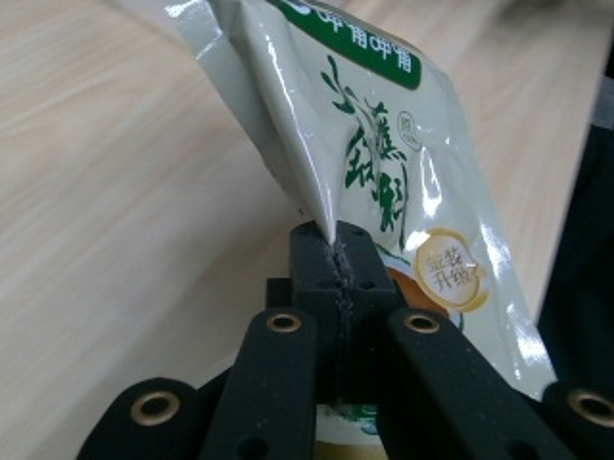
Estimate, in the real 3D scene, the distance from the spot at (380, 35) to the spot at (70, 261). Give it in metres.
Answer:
0.152
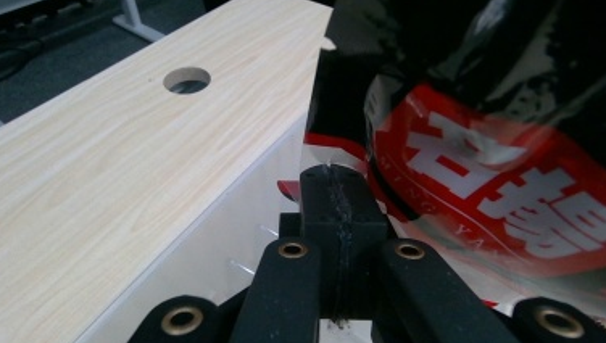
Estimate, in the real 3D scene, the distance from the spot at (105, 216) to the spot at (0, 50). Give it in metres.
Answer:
1.779
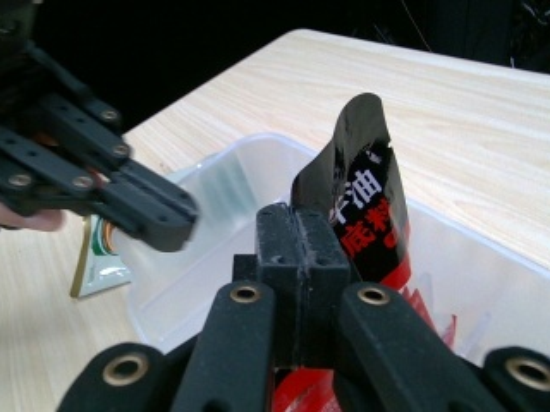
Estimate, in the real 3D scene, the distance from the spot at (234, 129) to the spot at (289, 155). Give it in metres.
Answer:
0.201
